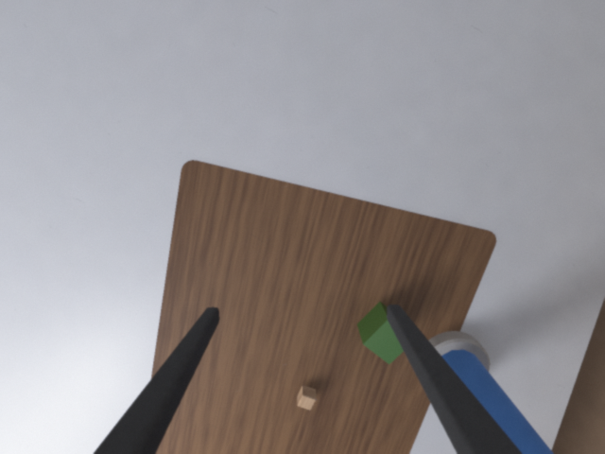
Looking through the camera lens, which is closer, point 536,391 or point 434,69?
point 434,69

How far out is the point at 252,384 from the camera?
1.521 feet

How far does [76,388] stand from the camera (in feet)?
1.522

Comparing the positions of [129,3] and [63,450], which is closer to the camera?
[129,3]

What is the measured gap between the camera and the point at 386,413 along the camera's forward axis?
1.569 feet

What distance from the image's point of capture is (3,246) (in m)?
0.409

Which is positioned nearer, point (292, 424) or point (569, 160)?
point (569, 160)

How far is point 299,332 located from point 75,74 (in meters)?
0.396

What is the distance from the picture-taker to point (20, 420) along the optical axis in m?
0.477

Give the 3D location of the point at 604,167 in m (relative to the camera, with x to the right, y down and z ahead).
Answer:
(0.352, -0.069, 0.389)

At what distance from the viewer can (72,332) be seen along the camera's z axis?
44.1cm

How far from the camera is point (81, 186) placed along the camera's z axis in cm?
39.0

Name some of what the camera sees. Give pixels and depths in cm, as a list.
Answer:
- block [379, 334]: 39.4 cm
- cube [306, 397]: 44.6 cm

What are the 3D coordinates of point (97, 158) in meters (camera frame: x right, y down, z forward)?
(-0.234, -0.078, 0.382)

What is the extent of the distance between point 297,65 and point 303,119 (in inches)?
2.19

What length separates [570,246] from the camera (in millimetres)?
414

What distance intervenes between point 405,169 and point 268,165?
15.8 cm
